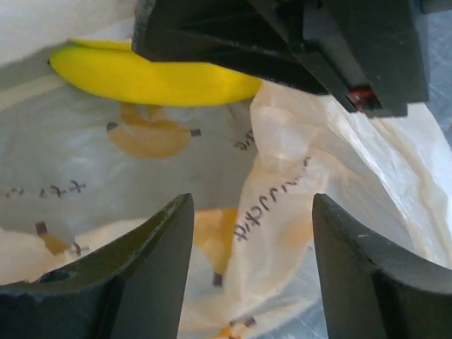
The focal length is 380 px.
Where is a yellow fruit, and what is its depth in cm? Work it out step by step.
Location: (104, 69)
Edges: (52, 54), (240, 99)
Size in pixels = √((240 − 52)² + (99 − 54)²) = 193 px
True size ≈ 12.3 cm
Depth = focal length × true size / size in pixels = 380 × 12.3 / 193 = 24.2 cm
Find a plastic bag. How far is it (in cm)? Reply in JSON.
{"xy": [69, 165], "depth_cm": 24.6}
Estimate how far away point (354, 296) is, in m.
0.092
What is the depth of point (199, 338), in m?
0.212
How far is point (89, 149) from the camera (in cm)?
25.2
